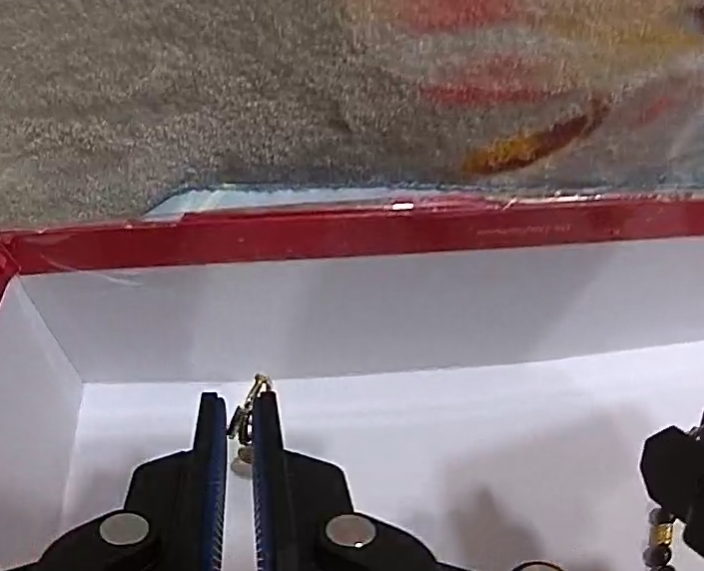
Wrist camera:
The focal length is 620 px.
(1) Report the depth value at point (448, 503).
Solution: 210 mm.
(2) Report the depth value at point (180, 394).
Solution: 230 mm.
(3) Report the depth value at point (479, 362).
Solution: 240 mm.
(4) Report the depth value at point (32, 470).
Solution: 177 mm.
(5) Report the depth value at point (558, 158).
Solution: 218 mm.
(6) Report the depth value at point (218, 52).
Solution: 169 mm.
